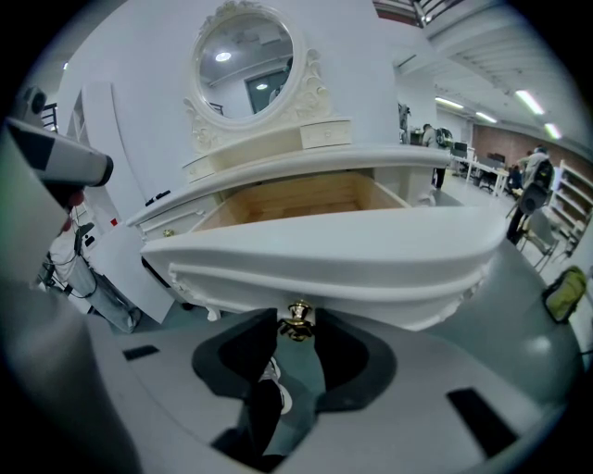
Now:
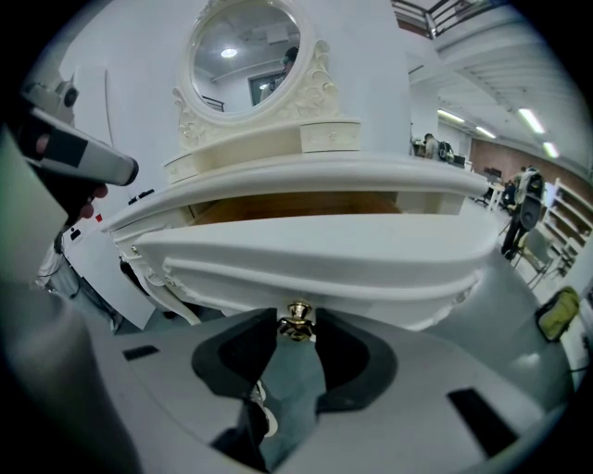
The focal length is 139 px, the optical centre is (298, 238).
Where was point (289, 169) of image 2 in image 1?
[295, 159]
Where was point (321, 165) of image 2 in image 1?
[314, 155]
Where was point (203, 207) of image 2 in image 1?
[230, 194]
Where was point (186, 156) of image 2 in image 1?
[202, 158]
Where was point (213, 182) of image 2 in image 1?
[244, 171]
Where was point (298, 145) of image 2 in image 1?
[299, 143]
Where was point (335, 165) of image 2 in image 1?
[323, 154]
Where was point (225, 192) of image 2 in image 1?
[253, 177]
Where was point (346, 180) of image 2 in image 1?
[330, 163]
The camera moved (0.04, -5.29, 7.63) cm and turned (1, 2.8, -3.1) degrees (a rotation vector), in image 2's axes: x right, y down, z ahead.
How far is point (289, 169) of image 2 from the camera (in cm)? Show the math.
In image 1: (295, 159)
Lens distortion: too large to triangulate
Depth ≈ 12.1 cm
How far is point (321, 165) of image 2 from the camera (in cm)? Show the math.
In image 1: (314, 155)
Lens distortion: too large to triangulate
Depth ≈ 11.4 cm
